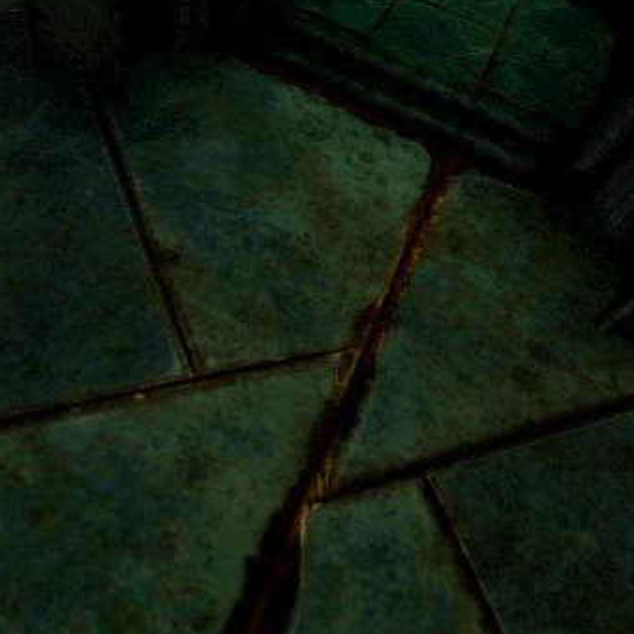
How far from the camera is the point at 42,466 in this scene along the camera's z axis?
6.61 feet

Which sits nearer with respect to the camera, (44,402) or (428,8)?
(44,402)

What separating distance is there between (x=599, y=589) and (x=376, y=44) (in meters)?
3.45

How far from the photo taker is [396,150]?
3.45 m

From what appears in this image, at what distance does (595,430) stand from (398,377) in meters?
0.89

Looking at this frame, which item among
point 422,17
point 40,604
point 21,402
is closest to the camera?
point 40,604

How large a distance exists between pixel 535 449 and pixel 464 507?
0.45 meters

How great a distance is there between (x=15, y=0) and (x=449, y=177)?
2625mm

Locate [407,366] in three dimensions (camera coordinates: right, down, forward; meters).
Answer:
(0.38, 0.22, 2.69)

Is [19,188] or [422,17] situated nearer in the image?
[19,188]

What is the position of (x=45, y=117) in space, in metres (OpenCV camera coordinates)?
(-1.36, -1.00, 2.90)

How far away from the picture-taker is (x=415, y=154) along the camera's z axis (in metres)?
3.48

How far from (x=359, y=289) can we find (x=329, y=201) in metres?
0.54

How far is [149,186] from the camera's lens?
2842 millimetres

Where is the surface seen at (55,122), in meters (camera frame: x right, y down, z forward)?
(-1.31, -0.97, 2.90)

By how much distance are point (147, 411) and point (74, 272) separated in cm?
72

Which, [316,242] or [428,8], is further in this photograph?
[428,8]

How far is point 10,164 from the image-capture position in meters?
2.69

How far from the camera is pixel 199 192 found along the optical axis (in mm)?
2907

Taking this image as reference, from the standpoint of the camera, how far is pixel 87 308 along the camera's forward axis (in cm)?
240

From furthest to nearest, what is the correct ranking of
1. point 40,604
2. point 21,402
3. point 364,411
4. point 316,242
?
point 316,242 → point 364,411 → point 21,402 → point 40,604

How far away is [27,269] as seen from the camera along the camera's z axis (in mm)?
2422

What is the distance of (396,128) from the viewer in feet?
11.7
